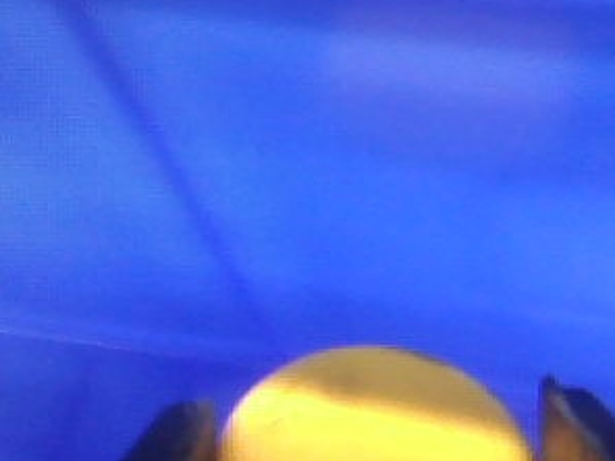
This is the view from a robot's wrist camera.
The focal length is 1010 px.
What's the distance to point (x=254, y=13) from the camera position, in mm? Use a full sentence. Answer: Along the camera's viewing axis, point (x=254, y=13) is 96 mm out.
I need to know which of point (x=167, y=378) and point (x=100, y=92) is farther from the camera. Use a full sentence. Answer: As for point (x=167, y=378) and point (x=100, y=92), the farther away is point (x=167, y=378).
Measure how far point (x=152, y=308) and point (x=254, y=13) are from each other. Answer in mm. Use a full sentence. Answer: As the crow flies, point (x=152, y=308) to point (x=254, y=13) is 100 mm.
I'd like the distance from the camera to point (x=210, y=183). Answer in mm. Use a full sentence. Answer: From the look of it, point (x=210, y=183) is 133 mm from the camera.
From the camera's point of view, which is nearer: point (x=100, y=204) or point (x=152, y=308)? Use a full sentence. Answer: Weighing point (x=100, y=204) against point (x=152, y=308) for camera distance, the nearer is point (x=100, y=204).
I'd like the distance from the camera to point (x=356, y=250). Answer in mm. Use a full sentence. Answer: The depth at point (x=356, y=250) is 144 mm.
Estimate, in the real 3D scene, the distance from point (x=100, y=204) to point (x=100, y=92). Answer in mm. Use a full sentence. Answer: Point (x=100, y=204) and point (x=100, y=92) sit about 33 mm from each other.
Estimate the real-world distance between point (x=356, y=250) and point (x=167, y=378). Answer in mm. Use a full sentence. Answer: The estimated distance from point (x=167, y=378) to point (x=356, y=250) is 77 mm.
